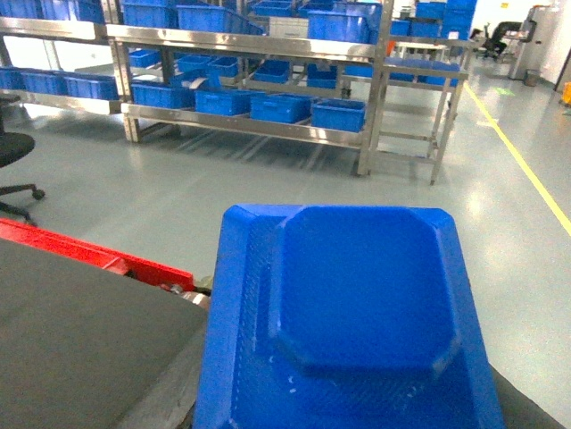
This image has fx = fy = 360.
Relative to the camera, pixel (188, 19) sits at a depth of 234.3 centimetres.
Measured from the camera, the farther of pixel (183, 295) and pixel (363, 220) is pixel (183, 295).
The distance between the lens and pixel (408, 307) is 6.2 centimetres.
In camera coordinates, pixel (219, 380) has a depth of 6.1 centimetres.
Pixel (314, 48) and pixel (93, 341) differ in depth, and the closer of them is pixel (93, 341).
